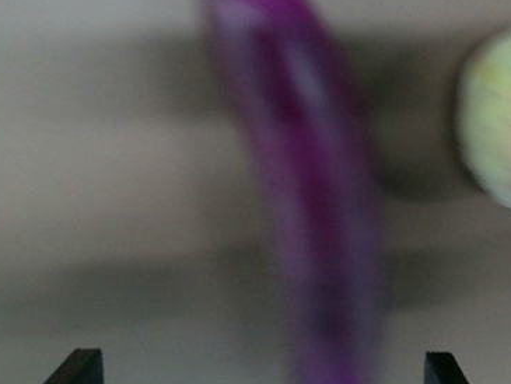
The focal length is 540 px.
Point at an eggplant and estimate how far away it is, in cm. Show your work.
Pixel: (312, 180)
Endpoints: (267, 221), (377, 197)
Apparent size = sqrt((377 - 267)^2 + (221 - 197)^2) = 113 px
Physical size ≈ 3.9 cm
Distance = focal length * physical size / apparent size = 540 * 3.9 / 113 = 18.6 cm
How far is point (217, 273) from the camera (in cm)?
22.0
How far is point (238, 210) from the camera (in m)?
0.21
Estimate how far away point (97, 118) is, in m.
0.19
